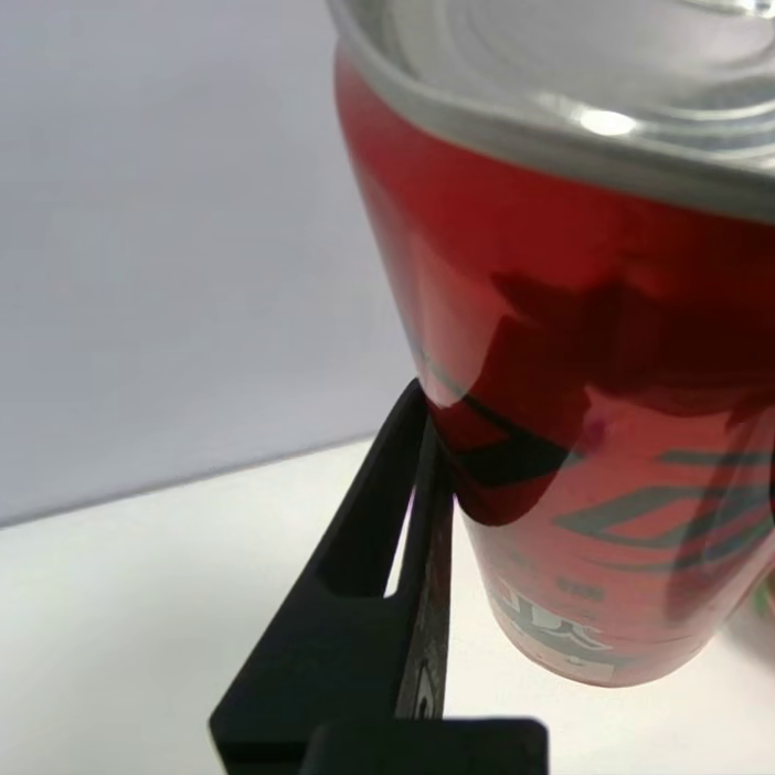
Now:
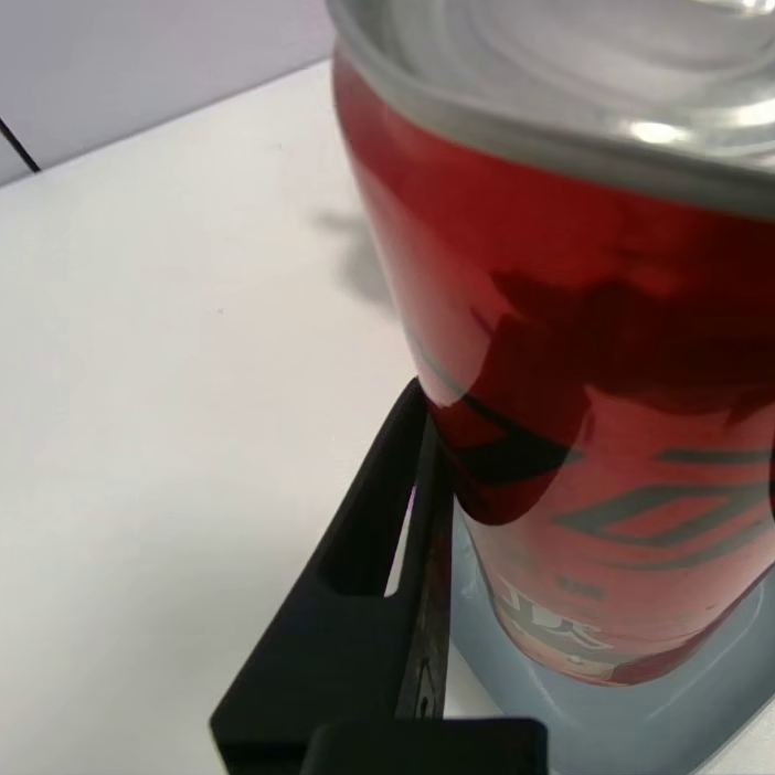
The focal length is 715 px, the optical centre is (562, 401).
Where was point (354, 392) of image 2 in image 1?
[690, 700]
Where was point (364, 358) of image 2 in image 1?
[700, 666]
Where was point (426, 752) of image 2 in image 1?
on the gripper
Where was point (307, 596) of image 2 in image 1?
on the gripper
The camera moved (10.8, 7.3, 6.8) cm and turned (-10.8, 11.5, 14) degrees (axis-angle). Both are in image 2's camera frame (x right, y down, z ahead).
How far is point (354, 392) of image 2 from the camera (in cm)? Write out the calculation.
Match in image 1: (690, 700)
Lens distortion: small
Corrected for the turn = (690, 700) rotated by (10.8, -11.5, -14) degrees = (591, 528)
Parallax in x = 591 - 354 = 237 px
Pixels from centre = 591 - 562 = 29 px
Depth = (focal length * move right - pixels from centre * move ahead) / parallax = (715 * 10.8 - 29 * 6.8) / 237 = (7722 - 197.2) / 237 = 7524.8 / 237 = 31.8 cm
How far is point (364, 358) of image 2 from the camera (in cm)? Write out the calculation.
Match in image 1: (700, 666)
Lens distortion: small
Corrected for the turn = (700, 666) rotated by (10.8, -11.5, -14) degrees = (593, 497)
Parallax in x = 593 - 364 = 229 px
Pixels from centre = 593 - 562 = 31 px
Depth = (focal length * move right - pixels from centre * move ahead) / parallax = (715 * 10.8 - 31 * 6.8) / 229 = (7722 - 210.8) / 229 = 7511.2 / 229 = 32.8 cm
